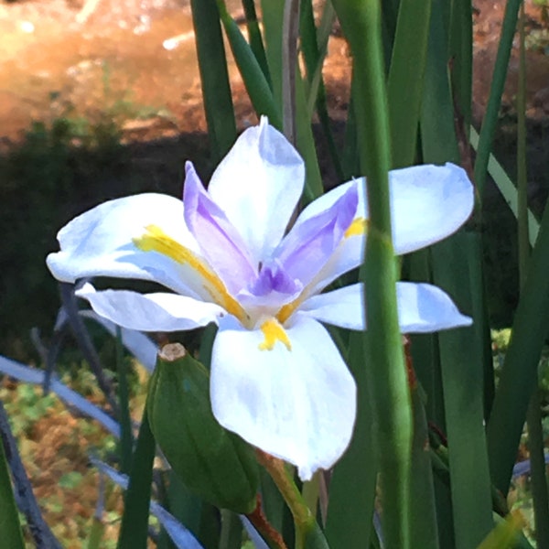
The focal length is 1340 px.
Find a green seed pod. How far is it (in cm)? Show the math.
Location: (199, 435)
Opposite edges: (158, 354), (241, 511)
Size in pixels = sqrt((241 - 158)^2 + (511 - 354)^2) = 178 px
True size ≈ 2.8 cm
Depth = focal length * true size / size in pixels = 1340 * 2.8 / 178 = 21.1 cm
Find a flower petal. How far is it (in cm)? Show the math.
Location: (411, 212)
Opposite edges: (316, 280), (471, 185)
Size in pixels = sqrt((471 - 316)^2 + (280 - 185)^2) = 182 px
True size ≈ 3.1 cm
Depth = focal length * true size / size in pixels = 1340 * 3.1 / 182 = 22.8 cm
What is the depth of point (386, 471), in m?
0.19
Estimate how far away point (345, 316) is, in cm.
21.0
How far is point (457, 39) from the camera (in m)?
0.32
